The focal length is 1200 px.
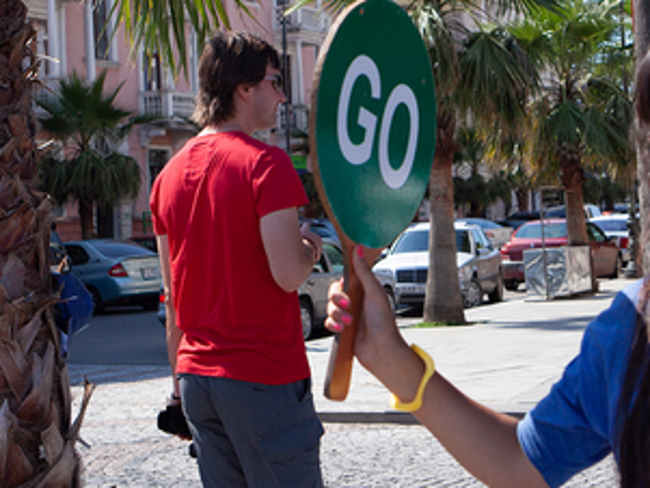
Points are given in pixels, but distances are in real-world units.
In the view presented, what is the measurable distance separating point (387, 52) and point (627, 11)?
2628 centimetres

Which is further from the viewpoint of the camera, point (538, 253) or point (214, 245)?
point (538, 253)

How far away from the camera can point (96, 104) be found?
27622 mm

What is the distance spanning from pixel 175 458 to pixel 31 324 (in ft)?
13.9

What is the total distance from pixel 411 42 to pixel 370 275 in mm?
448

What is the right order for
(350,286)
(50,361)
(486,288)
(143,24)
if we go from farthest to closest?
(486,288)
(143,24)
(50,361)
(350,286)

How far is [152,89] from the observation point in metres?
36.7

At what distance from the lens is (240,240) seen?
10.4ft

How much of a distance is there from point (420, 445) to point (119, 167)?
20776 millimetres

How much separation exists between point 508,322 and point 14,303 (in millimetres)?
14700

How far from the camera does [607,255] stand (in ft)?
95.8

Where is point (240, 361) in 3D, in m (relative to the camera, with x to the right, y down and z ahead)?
(-0.22, 0.31, 3.17)

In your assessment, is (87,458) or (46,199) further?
(87,458)

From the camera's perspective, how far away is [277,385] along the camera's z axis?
3.21 metres

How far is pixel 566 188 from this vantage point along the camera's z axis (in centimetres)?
2468

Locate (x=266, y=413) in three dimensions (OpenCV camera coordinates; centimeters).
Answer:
(-15, 45, 318)

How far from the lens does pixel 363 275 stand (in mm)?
1740

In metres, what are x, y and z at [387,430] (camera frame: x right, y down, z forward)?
(0.47, 1.40, 9.01)

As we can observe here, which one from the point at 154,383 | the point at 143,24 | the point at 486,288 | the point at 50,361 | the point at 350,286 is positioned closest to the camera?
the point at 350,286

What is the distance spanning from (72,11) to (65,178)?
893 cm

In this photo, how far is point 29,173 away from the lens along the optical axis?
414 centimetres

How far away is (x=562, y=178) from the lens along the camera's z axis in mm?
24958
